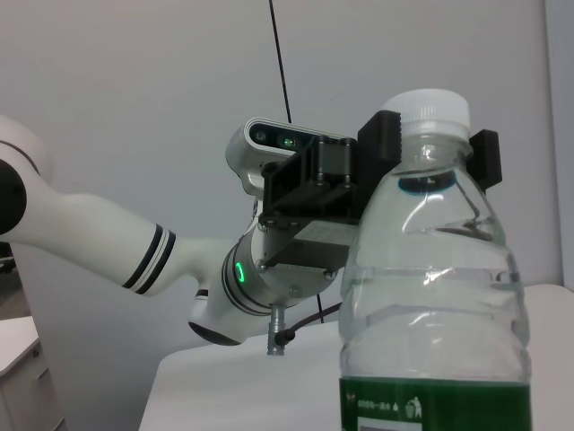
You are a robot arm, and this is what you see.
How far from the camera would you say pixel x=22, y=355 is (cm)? 142.1
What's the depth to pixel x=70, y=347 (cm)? 77.7
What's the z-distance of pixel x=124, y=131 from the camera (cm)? 71.5
